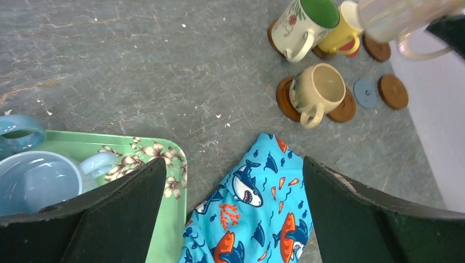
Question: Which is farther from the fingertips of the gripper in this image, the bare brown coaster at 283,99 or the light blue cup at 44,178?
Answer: the bare brown coaster

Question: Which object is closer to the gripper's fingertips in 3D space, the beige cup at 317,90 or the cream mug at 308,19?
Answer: the beige cup

